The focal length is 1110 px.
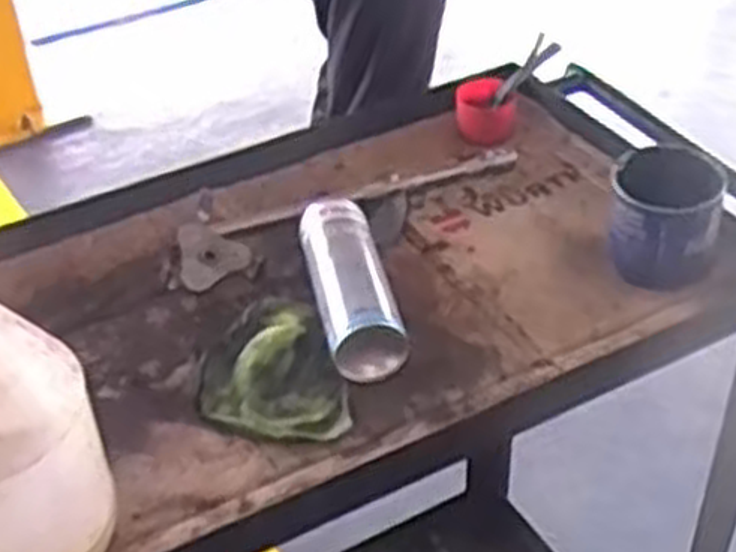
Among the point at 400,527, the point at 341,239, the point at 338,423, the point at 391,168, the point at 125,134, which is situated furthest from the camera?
the point at 125,134

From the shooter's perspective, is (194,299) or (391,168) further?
(391,168)

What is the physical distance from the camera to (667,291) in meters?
1.038

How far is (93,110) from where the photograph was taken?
9.176 ft

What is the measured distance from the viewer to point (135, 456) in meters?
0.896

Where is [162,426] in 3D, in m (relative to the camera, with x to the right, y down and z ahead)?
(-0.170, 0.125, 0.921)

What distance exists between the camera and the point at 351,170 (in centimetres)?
118.6

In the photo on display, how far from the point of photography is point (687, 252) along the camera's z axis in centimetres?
100.9

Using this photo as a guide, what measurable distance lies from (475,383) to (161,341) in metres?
0.288

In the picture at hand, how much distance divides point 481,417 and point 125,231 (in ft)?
1.405

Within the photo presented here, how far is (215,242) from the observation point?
107.6 centimetres

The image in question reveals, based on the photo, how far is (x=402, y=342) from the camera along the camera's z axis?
946mm

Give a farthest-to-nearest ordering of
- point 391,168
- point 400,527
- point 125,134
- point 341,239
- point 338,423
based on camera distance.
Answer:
point 125,134 > point 400,527 > point 391,168 > point 341,239 > point 338,423

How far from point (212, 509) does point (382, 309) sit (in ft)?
0.718

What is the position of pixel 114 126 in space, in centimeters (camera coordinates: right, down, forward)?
(-60.8, -35.8, 268.5)

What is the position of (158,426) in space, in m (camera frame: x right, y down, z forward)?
(-0.173, 0.125, 0.920)

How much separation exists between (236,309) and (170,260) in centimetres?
8.7

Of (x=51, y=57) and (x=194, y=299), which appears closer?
(x=194, y=299)

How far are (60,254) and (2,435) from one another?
1.369ft

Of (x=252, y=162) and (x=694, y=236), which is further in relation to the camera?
(x=252, y=162)

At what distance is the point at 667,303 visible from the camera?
1024mm

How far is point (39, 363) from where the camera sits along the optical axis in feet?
2.320

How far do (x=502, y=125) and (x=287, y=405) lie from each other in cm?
44.5
